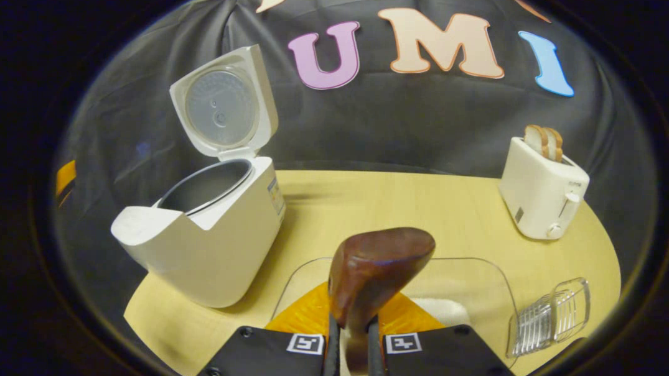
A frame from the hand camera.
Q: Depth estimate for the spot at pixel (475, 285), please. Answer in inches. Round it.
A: 8in
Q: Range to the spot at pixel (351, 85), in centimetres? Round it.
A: 61cm
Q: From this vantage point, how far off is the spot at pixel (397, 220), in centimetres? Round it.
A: 40cm
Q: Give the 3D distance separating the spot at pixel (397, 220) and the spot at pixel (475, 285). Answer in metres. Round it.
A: 0.22m
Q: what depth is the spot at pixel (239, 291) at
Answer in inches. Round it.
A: 9in
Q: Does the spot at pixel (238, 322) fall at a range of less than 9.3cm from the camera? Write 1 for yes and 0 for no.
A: 0
